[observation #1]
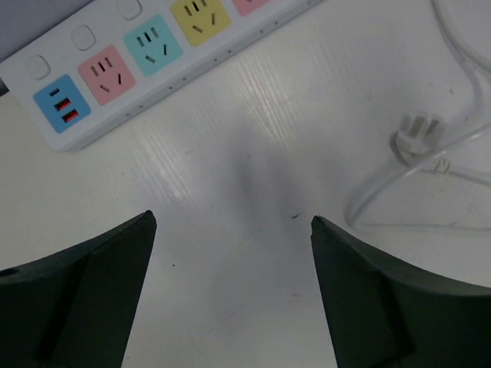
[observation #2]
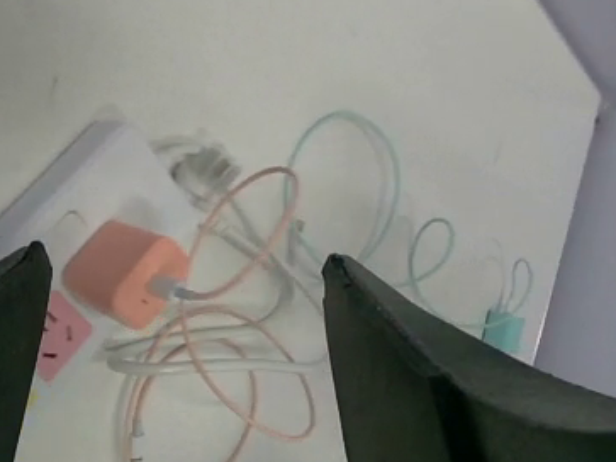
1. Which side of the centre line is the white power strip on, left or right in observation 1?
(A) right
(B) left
(B)
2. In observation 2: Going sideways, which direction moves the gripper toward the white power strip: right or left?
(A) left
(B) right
(A)
